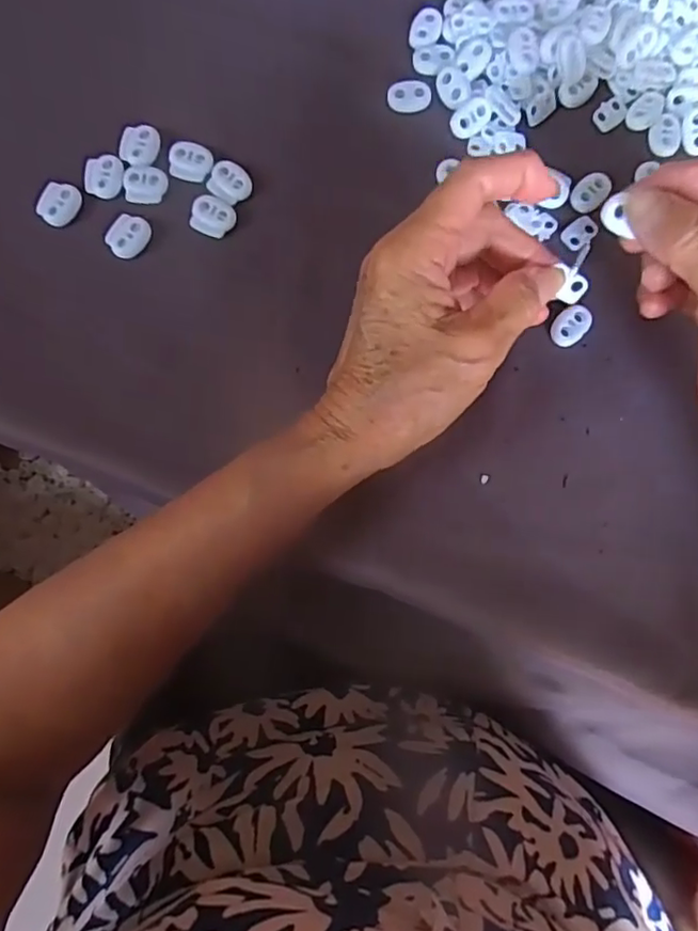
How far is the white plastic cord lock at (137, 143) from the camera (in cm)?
31.8
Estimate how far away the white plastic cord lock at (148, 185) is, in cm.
31.6
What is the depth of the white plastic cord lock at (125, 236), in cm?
31.2
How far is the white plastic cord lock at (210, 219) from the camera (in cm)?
31.2
